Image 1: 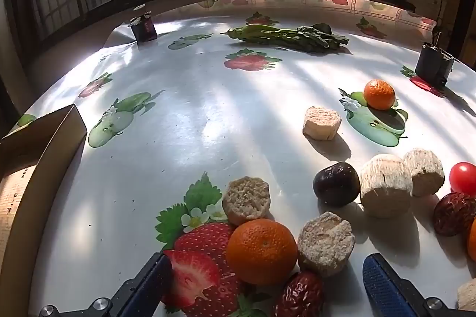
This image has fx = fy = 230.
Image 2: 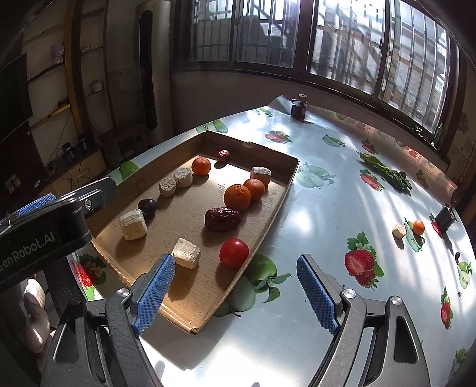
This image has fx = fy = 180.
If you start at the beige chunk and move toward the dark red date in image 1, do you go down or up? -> Down.
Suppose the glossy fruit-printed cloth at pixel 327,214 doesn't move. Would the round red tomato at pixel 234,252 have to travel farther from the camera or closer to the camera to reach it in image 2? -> Farther.
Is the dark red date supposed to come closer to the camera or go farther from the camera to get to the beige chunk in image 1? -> Farther.
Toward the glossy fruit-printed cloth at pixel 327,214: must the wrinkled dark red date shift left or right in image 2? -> Right.
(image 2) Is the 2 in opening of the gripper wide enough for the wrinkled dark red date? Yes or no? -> Yes.
